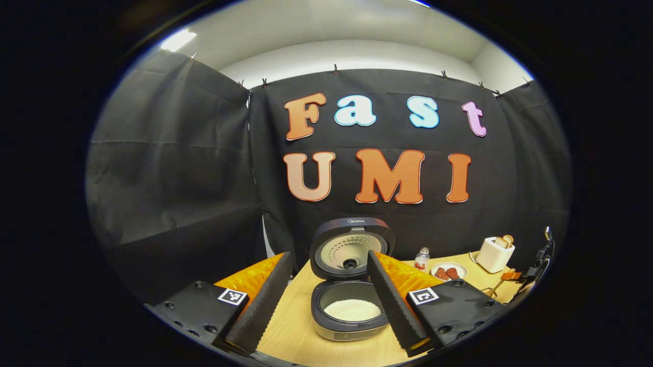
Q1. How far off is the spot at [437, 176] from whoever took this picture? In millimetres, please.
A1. ~689 millimetres.

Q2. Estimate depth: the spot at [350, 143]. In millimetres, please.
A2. ~777 millimetres.

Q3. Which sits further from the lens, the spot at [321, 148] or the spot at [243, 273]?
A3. The spot at [321, 148].

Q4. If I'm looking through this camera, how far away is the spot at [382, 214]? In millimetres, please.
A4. ~769 millimetres.

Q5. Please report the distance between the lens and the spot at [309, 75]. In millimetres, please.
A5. ~798 millimetres.

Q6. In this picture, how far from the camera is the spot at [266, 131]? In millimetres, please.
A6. ~886 millimetres.

